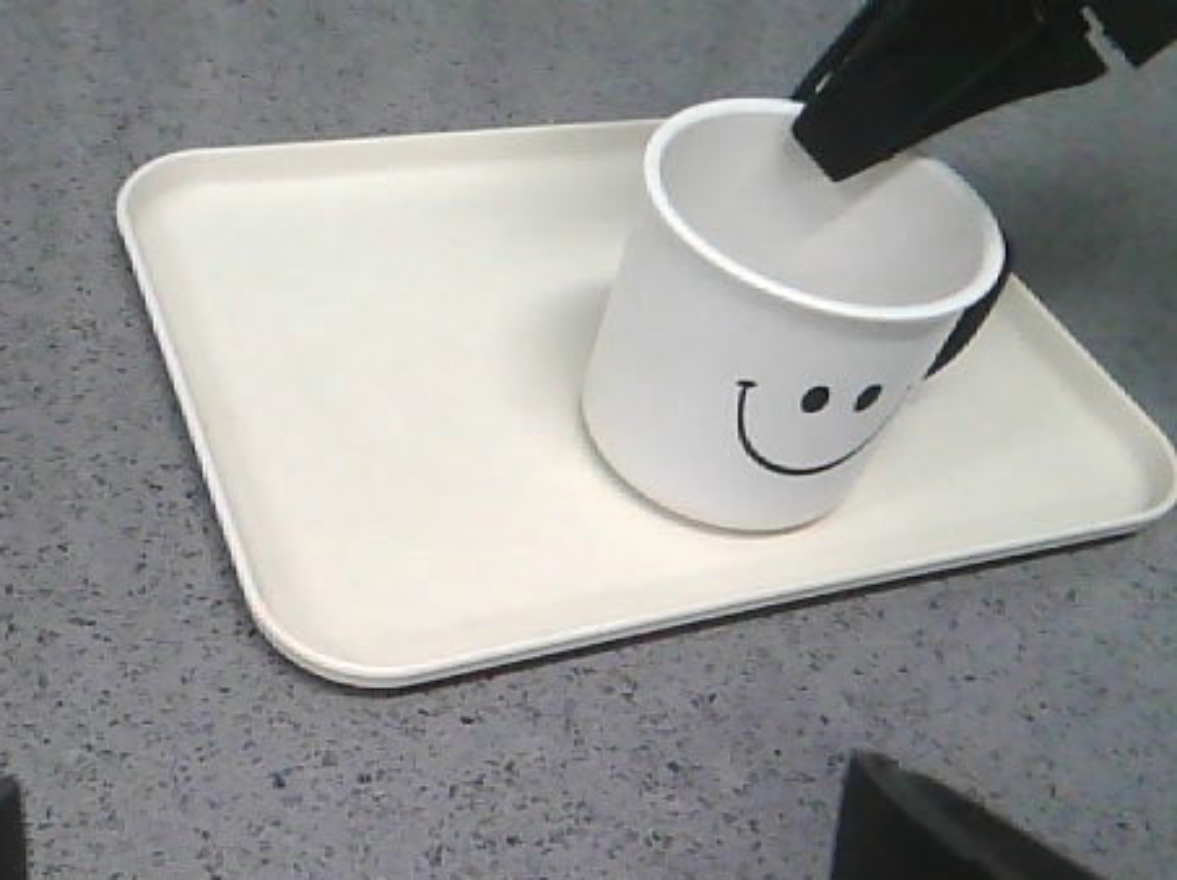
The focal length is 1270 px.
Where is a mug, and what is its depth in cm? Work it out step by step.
Location: (788, 299)
Opposite edges: (621, 260), (919, 383)
Size in pixels = √((919 − 621)² + (383 − 260)²) = 322 px
Physical size ≈ 8.3 cm
Distance = focal length × physical size / size in pixels = 1270 × 8.3 / 322 = 32.7 cm
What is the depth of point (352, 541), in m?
0.346
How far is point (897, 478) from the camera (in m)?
0.395
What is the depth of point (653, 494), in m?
0.365
